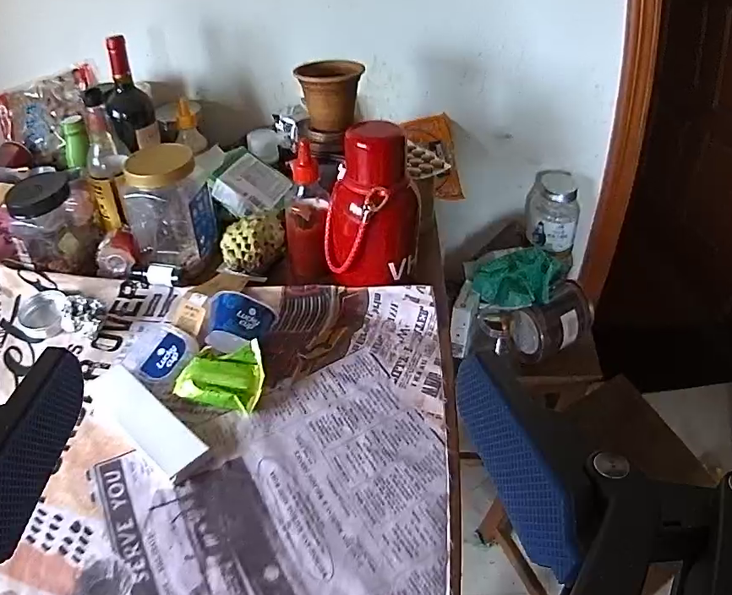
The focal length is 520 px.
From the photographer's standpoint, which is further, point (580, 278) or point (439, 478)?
point (580, 278)

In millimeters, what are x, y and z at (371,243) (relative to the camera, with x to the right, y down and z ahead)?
(6, -55, 534)

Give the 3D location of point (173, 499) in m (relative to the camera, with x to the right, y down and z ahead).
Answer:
(-0.157, 0.181, 0.408)

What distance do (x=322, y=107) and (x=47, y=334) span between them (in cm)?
43.0

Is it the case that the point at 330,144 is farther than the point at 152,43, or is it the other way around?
the point at 152,43

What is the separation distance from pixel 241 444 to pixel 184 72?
61.5 centimetres

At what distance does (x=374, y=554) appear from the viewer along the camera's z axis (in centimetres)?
38.0

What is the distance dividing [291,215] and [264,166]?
0.509 ft

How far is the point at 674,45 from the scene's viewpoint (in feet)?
4.601

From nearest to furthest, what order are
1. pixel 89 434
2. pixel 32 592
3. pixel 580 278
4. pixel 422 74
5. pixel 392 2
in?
pixel 32 592 < pixel 89 434 < pixel 392 2 < pixel 422 74 < pixel 580 278

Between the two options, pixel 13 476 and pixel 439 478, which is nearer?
pixel 13 476

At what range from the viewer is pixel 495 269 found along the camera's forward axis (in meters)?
0.833

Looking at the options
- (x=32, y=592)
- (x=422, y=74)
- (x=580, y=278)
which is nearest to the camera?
(x=32, y=592)

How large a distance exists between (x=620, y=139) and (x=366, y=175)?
564 millimetres

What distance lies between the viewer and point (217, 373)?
19.02 inches

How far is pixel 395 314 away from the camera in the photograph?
0.577 metres

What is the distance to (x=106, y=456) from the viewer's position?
43.4 cm

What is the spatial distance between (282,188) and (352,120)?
0.534ft

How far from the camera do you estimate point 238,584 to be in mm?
356

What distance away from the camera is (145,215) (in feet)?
1.899

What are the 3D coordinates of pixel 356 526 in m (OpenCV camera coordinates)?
(-0.001, 0.188, 0.399)

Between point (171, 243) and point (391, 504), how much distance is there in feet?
1.338

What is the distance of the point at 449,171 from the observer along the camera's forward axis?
2.593 ft
